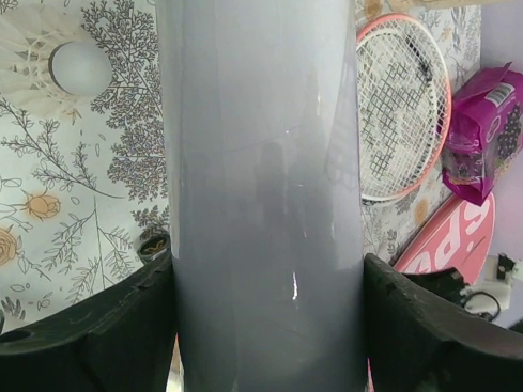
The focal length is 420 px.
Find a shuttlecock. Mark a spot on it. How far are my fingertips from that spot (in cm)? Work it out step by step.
Where the fingertips would meet: at (270, 262), depth ≈ 14.9 cm
Shuttlecock: at (46, 65), depth ≈ 25.5 cm
Ahead = object depth - fingertip depth = 25.5 - 14.9 = 10.6 cm
Right of the fingertips ≈ -14.0 cm
Down from the fingertips ≈ -10.7 cm
Distance = √(ahead² + right² + down²) = √(10.6² + (-14.0)² + (-10.7)²) = 20.6 cm
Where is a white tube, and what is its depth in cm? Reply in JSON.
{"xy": [256, 22], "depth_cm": 10.3}
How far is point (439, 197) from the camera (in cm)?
66.1
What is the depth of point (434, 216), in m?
0.661
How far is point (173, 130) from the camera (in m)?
0.113
